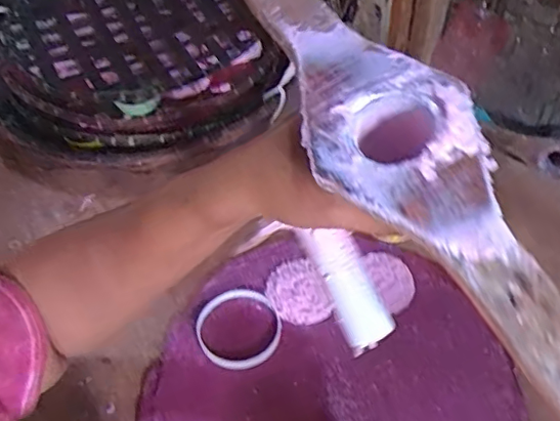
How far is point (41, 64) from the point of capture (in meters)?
0.739

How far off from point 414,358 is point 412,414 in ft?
0.188

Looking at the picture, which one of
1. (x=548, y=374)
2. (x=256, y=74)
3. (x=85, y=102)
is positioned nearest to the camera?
(x=548, y=374)

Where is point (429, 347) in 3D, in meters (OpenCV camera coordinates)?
(0.158, 0.144, 0.620)

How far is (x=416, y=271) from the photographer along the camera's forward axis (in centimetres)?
69.6

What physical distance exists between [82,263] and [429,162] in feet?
0.761

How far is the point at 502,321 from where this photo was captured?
0.202m

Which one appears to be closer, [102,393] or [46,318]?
[46,318]

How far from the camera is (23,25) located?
2.660 feet

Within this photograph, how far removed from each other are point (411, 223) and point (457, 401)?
431 mm

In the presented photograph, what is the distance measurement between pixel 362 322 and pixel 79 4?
2.223 feet

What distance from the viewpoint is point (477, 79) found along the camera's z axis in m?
0.970

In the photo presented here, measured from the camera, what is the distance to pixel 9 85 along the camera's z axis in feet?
2.485

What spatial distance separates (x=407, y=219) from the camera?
0.220m

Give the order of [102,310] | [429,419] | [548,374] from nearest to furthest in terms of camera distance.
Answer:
[548,374], [102,310], [429,419]

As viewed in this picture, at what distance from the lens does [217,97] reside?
0.754 meters

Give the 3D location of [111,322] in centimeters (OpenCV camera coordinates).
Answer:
(-11.1, 7.3, 38.8)

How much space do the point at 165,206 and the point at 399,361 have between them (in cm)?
37.8

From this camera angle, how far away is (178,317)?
0.653 meters

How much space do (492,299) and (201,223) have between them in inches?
6.37

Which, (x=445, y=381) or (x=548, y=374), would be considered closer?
(x=548, y=374)

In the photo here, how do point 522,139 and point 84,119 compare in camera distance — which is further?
point 522,139

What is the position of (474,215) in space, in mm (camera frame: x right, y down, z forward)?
(73, 2, 218)
